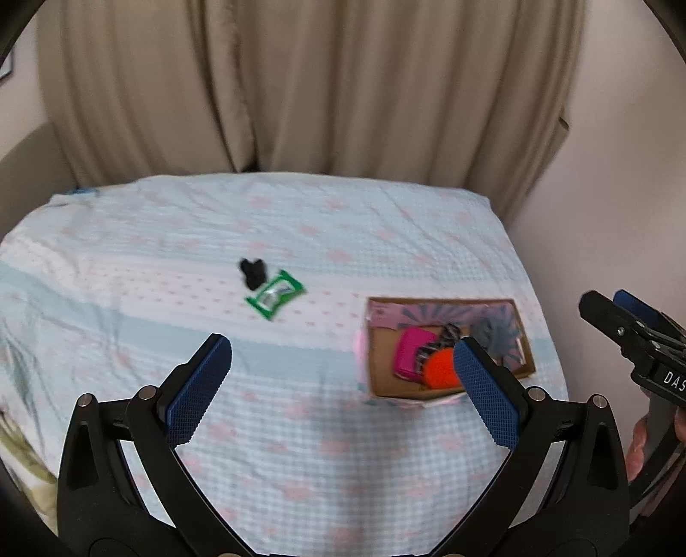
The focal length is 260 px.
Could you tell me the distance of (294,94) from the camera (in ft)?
2.107

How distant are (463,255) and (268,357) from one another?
1.802ft

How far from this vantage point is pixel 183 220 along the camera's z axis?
0.669 m

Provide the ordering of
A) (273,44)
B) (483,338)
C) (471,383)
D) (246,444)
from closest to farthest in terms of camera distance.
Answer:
(471,383)
(246,444)
(483,338)
(273,44)

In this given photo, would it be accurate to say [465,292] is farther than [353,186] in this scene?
No

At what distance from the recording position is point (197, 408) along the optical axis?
0.247ft

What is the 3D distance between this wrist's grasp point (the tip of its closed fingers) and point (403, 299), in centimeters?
34.7

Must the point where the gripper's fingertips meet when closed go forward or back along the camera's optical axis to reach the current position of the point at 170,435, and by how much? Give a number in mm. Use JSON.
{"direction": "back", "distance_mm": 75}

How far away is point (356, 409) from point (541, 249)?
80.6 cm

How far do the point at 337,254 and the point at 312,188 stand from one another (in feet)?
0.746

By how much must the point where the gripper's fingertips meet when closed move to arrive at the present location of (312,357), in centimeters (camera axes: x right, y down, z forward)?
(-5.8, 14.0, 34.4)

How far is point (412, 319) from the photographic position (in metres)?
0.495

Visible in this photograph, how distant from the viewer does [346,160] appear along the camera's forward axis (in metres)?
0.875

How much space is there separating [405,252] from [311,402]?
0.425m

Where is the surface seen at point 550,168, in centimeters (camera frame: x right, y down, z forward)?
(71.9, -33.5, 66.4)

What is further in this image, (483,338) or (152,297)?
(152,297)

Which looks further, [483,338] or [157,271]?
[157,271]

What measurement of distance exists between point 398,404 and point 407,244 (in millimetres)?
402

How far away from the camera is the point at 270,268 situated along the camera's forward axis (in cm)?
59.4

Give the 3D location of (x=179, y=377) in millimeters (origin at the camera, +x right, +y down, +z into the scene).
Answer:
(-58, 40, 74)

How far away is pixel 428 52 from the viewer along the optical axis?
1.797 ft

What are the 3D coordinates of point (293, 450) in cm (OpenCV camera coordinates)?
(-8.3, 31.1, 35.7)

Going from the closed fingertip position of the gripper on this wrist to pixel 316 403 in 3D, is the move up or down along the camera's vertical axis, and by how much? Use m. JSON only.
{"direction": "down", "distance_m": 0.210}

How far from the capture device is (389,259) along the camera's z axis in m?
0.641

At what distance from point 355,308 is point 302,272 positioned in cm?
14.8

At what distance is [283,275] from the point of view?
53.8 centimetres

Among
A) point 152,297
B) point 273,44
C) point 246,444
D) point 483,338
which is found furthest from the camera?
point 273,44
